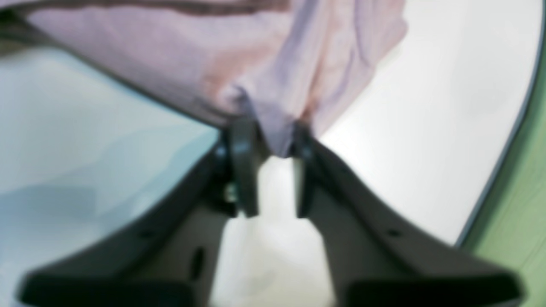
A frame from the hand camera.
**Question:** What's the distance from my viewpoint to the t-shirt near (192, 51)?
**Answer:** 9.6 centimetres

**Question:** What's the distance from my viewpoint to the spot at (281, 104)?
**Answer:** 10.5 centimetres

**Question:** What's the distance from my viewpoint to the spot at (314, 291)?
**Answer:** 15.9 centimetres

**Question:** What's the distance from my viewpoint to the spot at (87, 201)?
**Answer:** 10.5 centimetres

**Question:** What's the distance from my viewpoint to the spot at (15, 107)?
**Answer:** 8.9 centimetres

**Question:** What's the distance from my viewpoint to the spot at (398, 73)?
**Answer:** 13.2 centimetres

